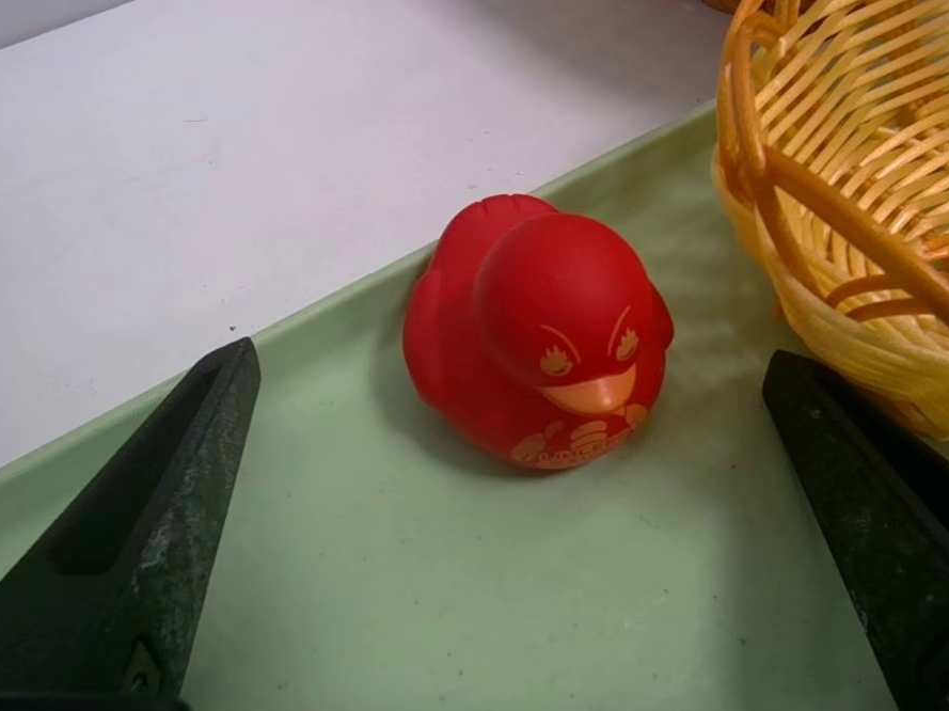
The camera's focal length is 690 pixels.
The camera sees the small yellow oval basket at a depth of 13.7 centimeters.
The distance between the lens and the green tray is 11.1 centimeters.
The distance between the camera and the small red duck comes out to 10.3 centimeters.
The width of the small red duck is 4.6 centimeters.
